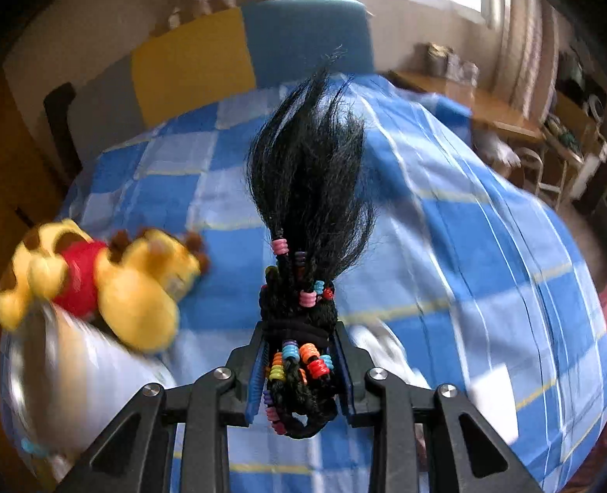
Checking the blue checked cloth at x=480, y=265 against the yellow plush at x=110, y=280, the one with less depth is the yellow plush.
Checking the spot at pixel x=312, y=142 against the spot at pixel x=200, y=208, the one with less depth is the spot at pixel x=312, y=142.
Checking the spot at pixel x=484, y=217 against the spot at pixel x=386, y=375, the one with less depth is the spot at pixel x=386, y=375.
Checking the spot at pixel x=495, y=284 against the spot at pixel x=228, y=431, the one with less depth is the spot at pixel x=228, y=431.
